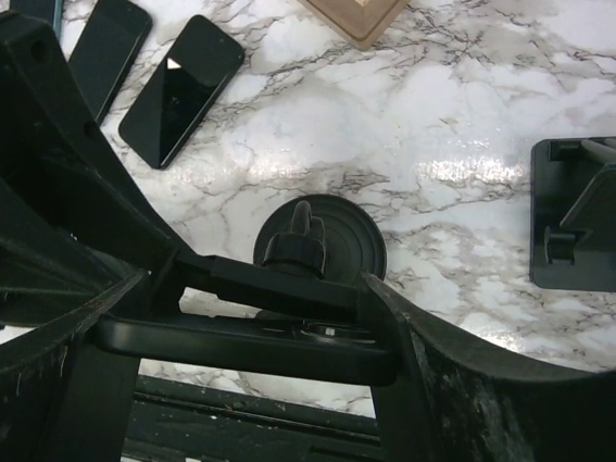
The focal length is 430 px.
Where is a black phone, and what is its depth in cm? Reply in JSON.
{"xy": [201, 61], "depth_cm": 40.9}
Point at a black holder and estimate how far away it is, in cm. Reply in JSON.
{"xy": [574, 170], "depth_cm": 31.5}
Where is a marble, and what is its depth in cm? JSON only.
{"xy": [418, 128], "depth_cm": 35.8}
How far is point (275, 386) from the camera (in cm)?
3.3
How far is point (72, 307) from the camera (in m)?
0.168
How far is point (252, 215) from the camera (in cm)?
40.2
